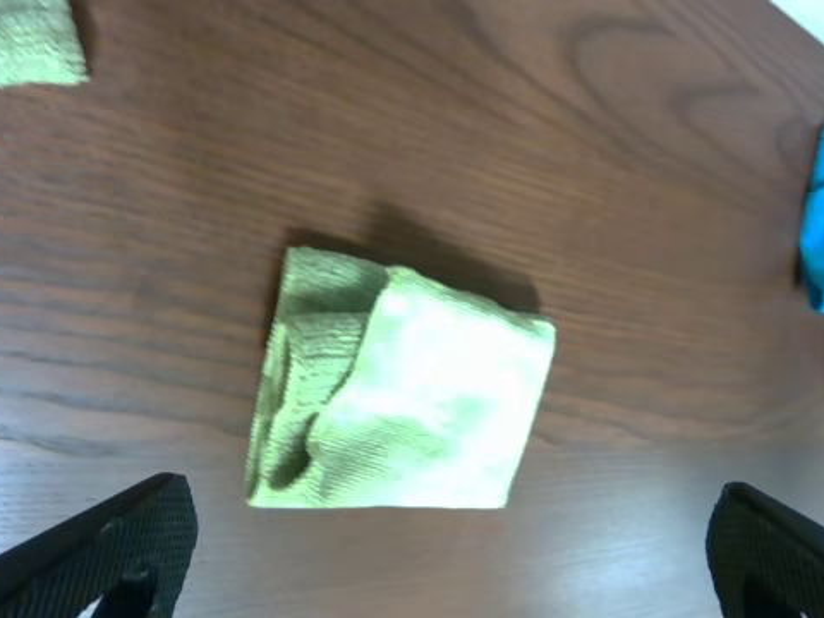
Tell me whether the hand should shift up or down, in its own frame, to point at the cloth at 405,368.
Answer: down
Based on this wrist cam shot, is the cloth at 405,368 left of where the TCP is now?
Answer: yes
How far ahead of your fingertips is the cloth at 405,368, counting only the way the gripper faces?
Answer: approx. 144 mm
